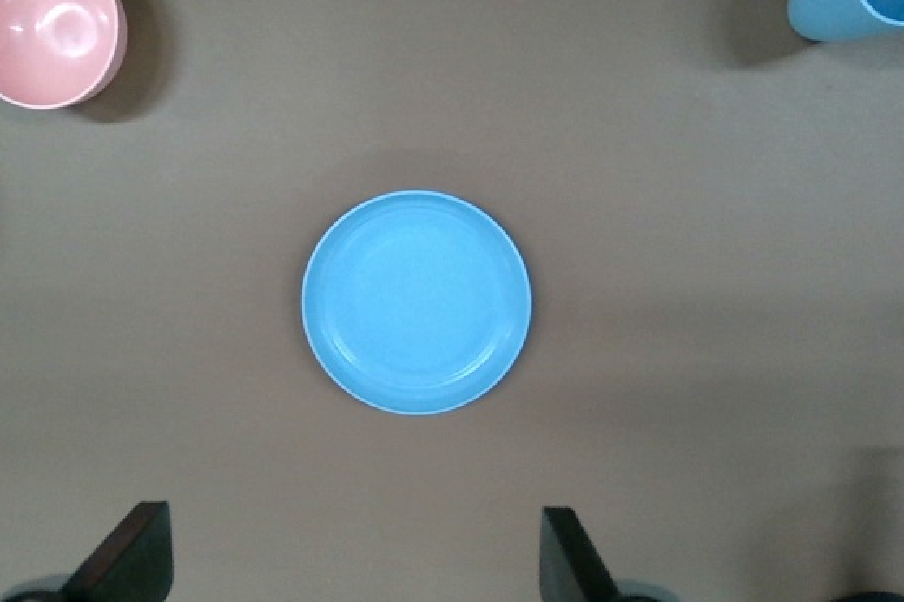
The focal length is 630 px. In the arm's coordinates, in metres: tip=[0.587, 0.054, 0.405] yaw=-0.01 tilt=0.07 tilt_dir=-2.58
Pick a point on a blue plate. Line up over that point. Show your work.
Blue plate: at (416, 289)
Where the gripper would land: (414, 289)
Error right in the image ≈ 0.002 m
Error up in the image ≈ 0.001 m
Image right, in the arm's axes = (cos(yaw), sin(yaw)) = (cos(-0.01), sin(-0.01)) = (1.000, -0.010)
Image up, in the arm's axes = (-sin(yaw), cos(yaw)) = (0.010, 1.000)
Move = error right · image right + error up · image up = 0.002 · (1.000, -0.010) + 0.001 · (0.010, 1.000) = (0.002, 0.001) m
Target = tip + move = (0.587, 0.054) + (0.002, 0.001) = (0.589, 0.055) m
Length of the move = √(0.002² + 0.001²) = 0.002 m
Lined up before the move (within 0.02 m)? 0.002 < 0.02, so yes
